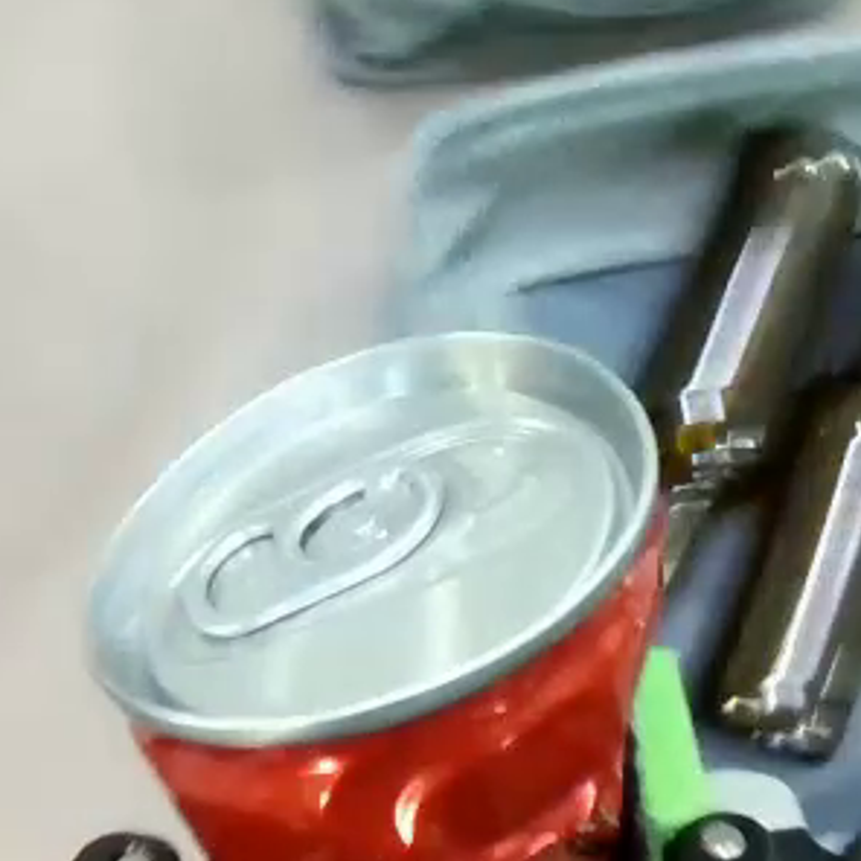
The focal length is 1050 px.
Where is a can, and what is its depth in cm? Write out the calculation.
Pixel: (376, 603)
Edge pixels: (160, 776), (656, 477)
Size in the image = √((656 − 160)² + (776 − 477)²) = 579 px
Real size ≈ 4.8 cm
Depth = focal length × real size / size in the image = 1050 × 4.8 / 579 = 8.7 cm
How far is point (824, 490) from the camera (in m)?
0.29
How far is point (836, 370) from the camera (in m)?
0.33
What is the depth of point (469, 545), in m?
0.09
